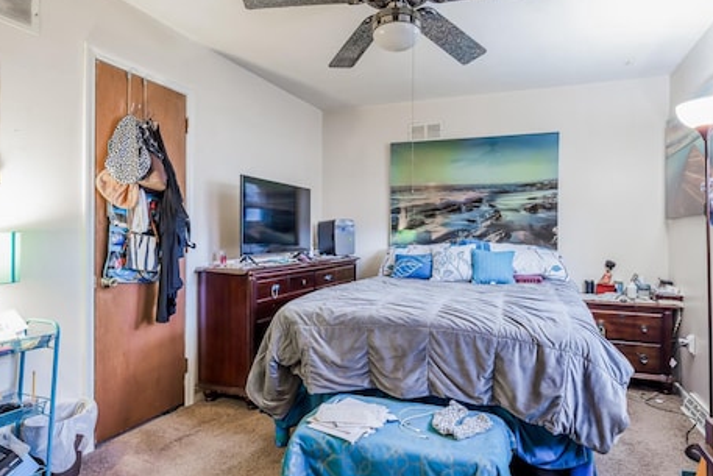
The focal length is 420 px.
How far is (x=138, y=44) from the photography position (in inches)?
106

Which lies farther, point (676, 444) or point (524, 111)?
point (524, 111)

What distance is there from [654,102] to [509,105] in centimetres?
122

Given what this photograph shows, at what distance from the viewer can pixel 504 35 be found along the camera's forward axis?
9.32 feet

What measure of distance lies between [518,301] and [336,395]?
114 cm

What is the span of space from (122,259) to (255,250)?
94 cm

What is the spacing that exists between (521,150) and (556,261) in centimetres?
112

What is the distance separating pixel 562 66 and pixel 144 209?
329 cm

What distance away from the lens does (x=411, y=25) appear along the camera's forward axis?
6.25 feet

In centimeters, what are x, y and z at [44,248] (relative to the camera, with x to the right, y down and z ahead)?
(-157, 6, 222)

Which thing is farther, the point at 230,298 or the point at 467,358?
the point at 230,298

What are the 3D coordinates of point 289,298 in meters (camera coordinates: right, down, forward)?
(-0.51, 0.47, 3.33)

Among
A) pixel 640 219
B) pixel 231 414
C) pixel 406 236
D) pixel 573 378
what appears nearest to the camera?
pixel 573 378

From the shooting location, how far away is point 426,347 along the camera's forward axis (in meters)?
1.95

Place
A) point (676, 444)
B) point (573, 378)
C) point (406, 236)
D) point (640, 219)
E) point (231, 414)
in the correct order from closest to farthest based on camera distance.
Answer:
point (573, 378)
point (676, 444)
point (231, 414)
point (640, 219)
point (406, 236)

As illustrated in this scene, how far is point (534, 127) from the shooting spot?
3976 mm

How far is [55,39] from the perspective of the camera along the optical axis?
2.26 m

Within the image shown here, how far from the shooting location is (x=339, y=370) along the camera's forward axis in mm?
2081

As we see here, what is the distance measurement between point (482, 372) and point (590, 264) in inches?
100.0

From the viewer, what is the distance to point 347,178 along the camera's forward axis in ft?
15.6

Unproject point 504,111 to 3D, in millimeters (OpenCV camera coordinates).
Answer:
(1462, -1235, 4081)

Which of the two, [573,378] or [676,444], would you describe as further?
[676,444]

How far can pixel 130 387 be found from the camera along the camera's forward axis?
266 centimetres
